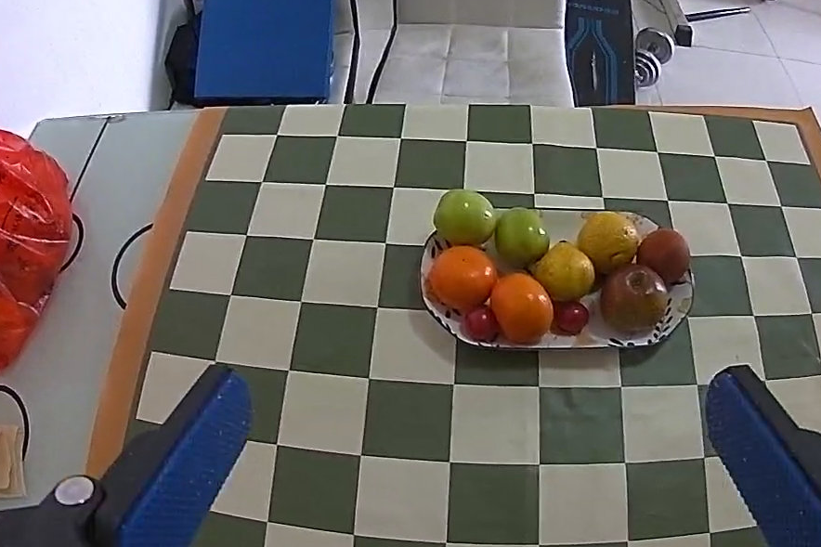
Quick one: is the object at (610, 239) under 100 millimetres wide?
Yes.
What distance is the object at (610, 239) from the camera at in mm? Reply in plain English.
526 millimetres from the camera.
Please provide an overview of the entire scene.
An oval plate holding assorted green, orange, yellow and reddish fruit rests on a table with a green-and-cream checkered covering. Two dark gripper fingers with blue textured pads extend into the lower part of the view. A red plastic bag lies to the left, and a light-coloured seat and a blue object are visible behind the table.
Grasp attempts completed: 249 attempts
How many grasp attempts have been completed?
249 attempts
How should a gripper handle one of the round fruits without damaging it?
Grasp it gently, with light, even pressure.
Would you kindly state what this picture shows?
The picture shows a plate of mixed fruit on a checkered table covering, viewed from above between two gripper fingers.
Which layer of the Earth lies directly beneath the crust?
The mantle lies directly beneath the Earth's crust.
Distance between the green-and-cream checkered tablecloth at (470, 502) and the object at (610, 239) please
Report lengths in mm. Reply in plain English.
That's roughly 272 millimetres.
